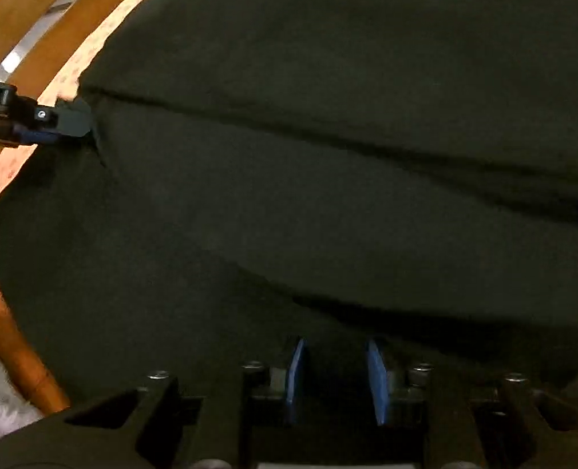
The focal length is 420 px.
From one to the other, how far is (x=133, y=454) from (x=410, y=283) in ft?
0.461

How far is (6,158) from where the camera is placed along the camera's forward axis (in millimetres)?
385

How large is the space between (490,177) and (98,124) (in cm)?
28.0

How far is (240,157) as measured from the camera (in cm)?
24.1

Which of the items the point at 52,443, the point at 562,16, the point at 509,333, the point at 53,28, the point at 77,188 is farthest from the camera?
the point at 53,28

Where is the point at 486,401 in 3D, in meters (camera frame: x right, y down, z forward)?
(0.040, 0.035, 0.077)

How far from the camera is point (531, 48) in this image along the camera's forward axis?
19.3 centimetres

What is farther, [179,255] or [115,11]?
[115,11]

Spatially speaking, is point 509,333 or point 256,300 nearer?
point 509,333

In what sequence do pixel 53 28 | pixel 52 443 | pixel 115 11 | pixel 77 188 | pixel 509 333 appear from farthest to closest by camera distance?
pixel 53 28
pixel 115 11
pixel 77 188
pixel 509 333
pixel 52 443

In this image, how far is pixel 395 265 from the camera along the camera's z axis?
0.181 m

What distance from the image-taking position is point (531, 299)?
6.01 inches

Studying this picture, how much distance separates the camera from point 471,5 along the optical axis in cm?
23.4

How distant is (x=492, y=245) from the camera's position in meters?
0.168

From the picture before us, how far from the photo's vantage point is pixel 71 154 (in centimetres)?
29.9

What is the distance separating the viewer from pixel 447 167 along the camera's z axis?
18.7 centimetres

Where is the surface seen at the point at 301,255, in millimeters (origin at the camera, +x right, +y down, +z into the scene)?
(6, 10, 200)

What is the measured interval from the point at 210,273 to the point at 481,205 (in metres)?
0.136

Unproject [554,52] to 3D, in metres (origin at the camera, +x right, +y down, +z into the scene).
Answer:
(0.142, -0.102, 0.185)

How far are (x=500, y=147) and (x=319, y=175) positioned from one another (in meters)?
0.091

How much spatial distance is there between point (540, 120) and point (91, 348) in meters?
0.260

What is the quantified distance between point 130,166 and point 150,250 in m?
0.071

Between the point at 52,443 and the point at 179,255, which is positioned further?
the point at 179,255
